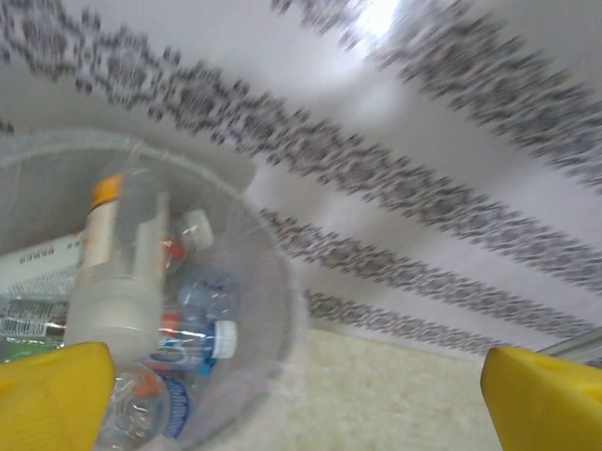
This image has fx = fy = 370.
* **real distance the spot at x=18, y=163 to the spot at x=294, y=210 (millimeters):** 265
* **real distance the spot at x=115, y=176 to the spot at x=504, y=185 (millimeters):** 402
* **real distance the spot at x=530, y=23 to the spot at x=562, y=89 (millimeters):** 78
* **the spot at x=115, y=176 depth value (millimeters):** 323
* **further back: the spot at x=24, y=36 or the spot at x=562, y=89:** spot at x=562, y=89
